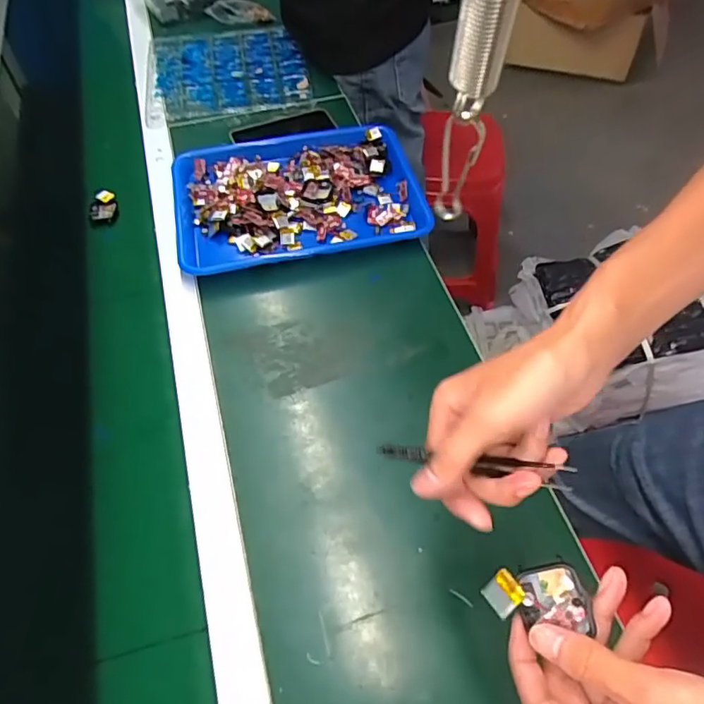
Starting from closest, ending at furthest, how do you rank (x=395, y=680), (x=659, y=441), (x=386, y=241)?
(x=395, y=680), (x=659, y=441), (x=386, y=241)

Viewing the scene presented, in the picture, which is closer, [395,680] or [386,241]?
[395,680]

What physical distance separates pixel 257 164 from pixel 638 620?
0.719 meters

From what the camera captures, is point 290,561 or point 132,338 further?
point 132,338

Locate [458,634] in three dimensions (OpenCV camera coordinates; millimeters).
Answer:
(92, 242, 480)

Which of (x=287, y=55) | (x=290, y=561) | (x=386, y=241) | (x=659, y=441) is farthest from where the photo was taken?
(x=287, y=55)

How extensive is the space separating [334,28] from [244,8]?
10.80 inches

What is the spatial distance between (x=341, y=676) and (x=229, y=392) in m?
0.298

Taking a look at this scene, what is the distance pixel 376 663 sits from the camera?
0.467m

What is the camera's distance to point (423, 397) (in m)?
0.606

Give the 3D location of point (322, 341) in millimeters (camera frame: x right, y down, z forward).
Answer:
(-35, -13, 654)

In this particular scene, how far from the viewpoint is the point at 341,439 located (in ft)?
1.901

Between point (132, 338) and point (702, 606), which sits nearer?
point (132, 338)

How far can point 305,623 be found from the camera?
1.576ft

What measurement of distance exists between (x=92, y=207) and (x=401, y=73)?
1.858 feet

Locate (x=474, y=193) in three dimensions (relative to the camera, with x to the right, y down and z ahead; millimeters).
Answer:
(285, -369, 1307)

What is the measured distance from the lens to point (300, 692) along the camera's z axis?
451 millimetres

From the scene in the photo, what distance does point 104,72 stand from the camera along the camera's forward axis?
1078 mm

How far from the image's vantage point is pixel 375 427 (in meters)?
0.588

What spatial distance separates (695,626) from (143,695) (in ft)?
2.279

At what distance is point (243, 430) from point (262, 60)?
2.416ft

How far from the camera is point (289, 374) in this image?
628 mm

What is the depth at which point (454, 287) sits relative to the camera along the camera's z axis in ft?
4.706
